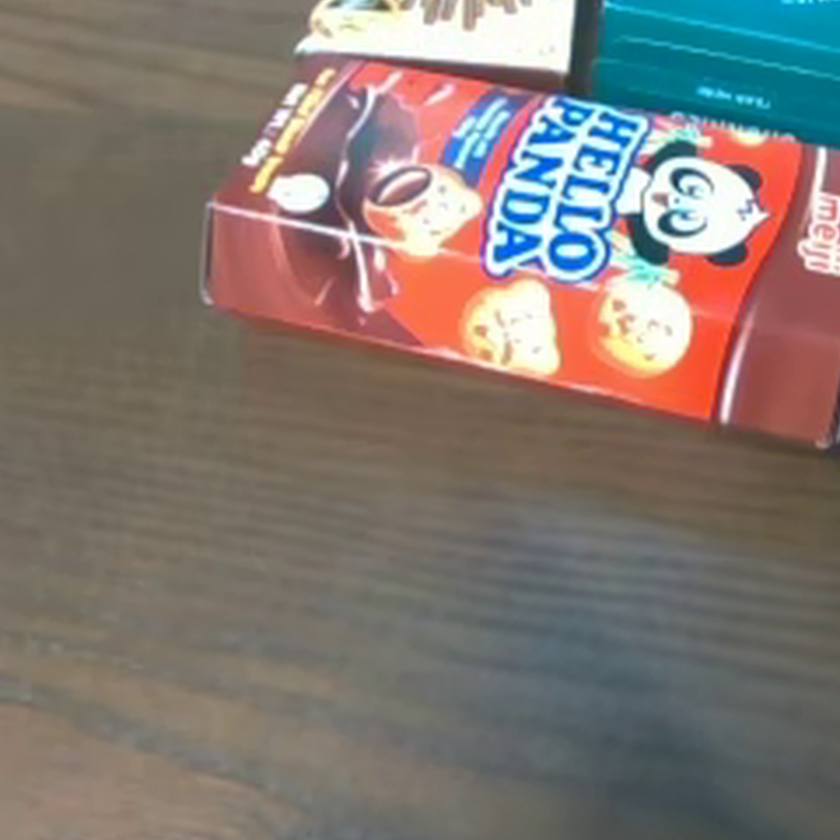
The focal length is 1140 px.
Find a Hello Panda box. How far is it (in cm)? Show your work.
Pixel: (575, 243)
Endpoints: (514, 372), (574, 99)
Size in the image = √((574 - 514)² + (372 - 99)²) = 280 px
Actual size ≈ 6.6 cm
Depth = focal length × actual size / size in the image = 1140 × 6.6 / 280 = 26.9 cm
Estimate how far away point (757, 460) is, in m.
0.256
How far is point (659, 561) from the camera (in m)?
0.241
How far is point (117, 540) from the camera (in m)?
0.247
